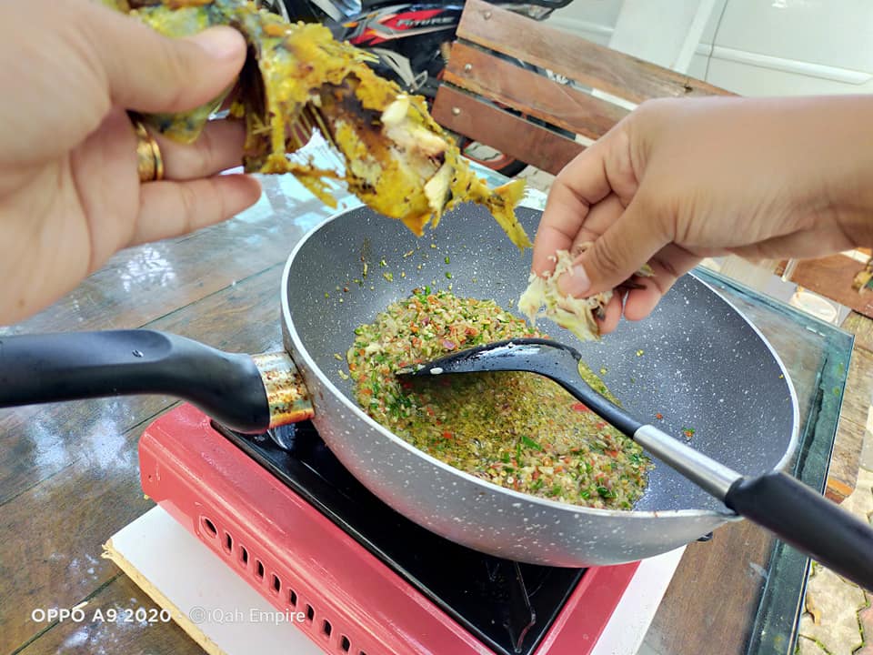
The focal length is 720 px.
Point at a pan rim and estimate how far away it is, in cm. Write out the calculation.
Pixel: (470, 478)
Edge pixels: (288, 333), (783, 468)
Apparent size = √((783 − 288)² + (468 − 333)²) = 513 px
Physical size ≈ 28.0 cm
Distance from the camera = focal length × physical size ÷ apparent size = 720 × 28.0 ÷ 513 = 39.3 cm
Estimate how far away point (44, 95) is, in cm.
33.0
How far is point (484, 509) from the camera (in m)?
0.381
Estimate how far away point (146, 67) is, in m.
0.352
